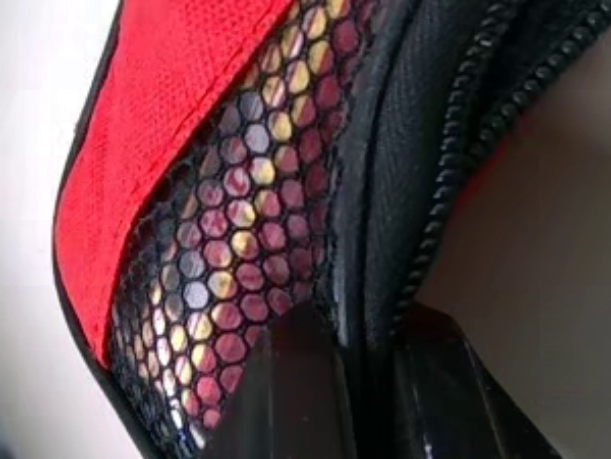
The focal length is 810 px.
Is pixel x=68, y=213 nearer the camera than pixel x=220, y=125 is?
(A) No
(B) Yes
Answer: (A)
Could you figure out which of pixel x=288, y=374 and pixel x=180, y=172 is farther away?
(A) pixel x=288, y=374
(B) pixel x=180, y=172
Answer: (B)
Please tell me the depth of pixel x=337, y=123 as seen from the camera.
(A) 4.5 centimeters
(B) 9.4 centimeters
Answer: (B)
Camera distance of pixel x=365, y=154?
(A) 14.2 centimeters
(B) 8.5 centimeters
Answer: (B)
